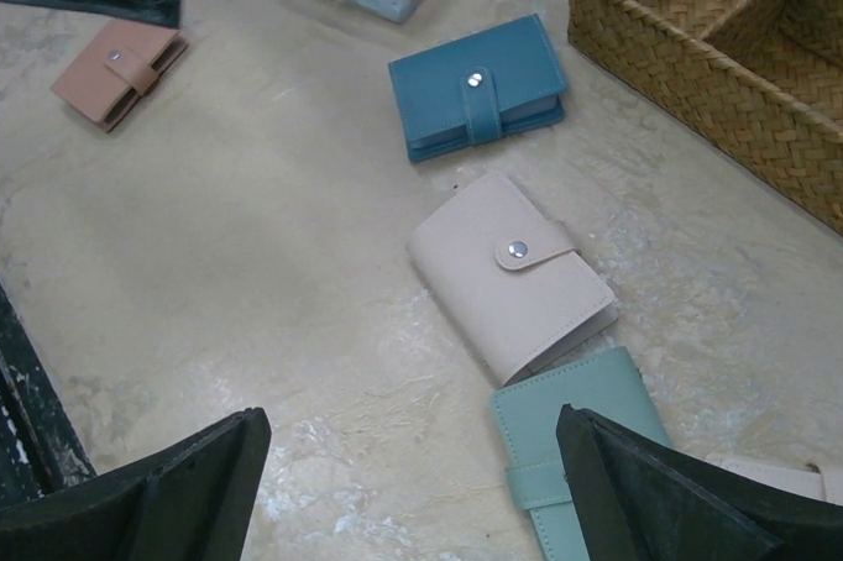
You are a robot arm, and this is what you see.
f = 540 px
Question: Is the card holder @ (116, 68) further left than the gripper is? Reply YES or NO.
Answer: YES

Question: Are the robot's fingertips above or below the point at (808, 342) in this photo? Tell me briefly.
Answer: The robot's fingertips appear below the point at (808, 342) in the photo.

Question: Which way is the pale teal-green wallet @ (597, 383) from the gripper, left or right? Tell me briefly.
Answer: Confirmed: right.

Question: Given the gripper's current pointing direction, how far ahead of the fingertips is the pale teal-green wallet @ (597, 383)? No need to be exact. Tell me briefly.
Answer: Around 0.09 m forward.

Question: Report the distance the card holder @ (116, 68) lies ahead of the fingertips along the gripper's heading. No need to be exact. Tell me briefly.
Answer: 0.37 m or so.

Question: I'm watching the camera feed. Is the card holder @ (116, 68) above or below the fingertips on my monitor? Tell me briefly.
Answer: The card holder @ (116, 68) appears above the fingertips in the image.

